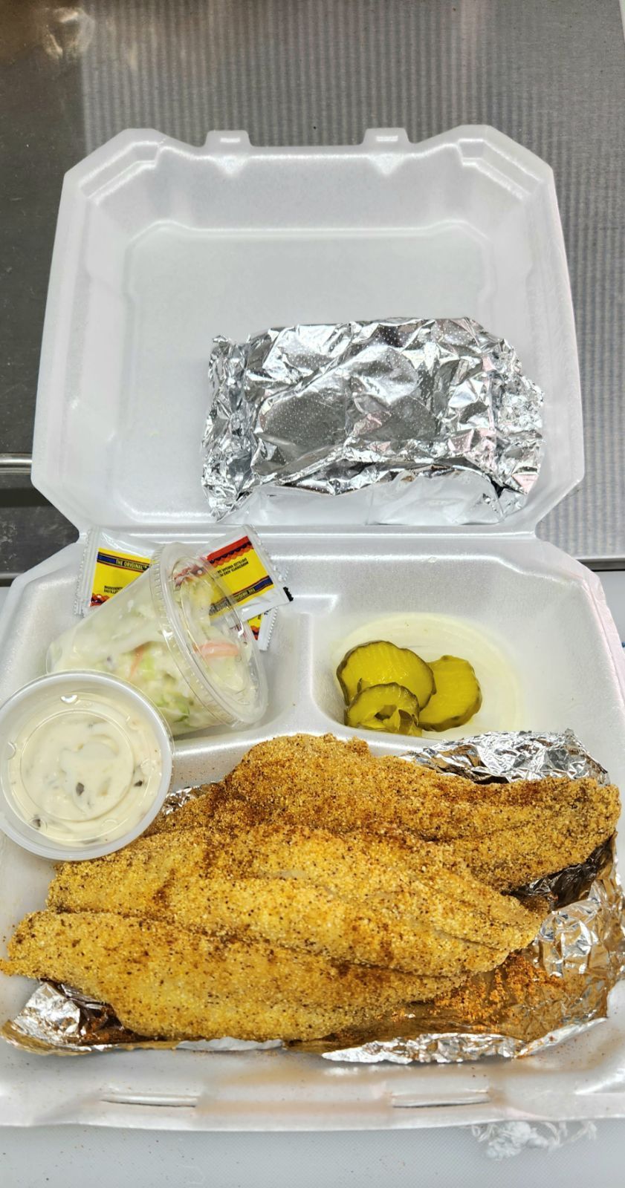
Check which of the styrofoam lid @ (x=279, y=270) and the fried fish fillet @ (x=311, y=897) is farther from the camera. The styrofoam lid.
Among the plastic cup lid @ (x=208, y=637) and the fried fish fillet @ (x=311, y=897), which one is larger lengthwise? The fried fish fillet.
Determine the distance from the styrofoam lid @ (x=279, y=270) to the fried fish fillet @ (x=311, y=897). (in inches) About 11.6in.
What's the styrofoam lid @ (x=279, y=270)'s width (inches)? About 9.7in.
I'd like the distance from the camera to the foil-wrapped package @ (x=371, y=423). (in inches) About 16.7in.
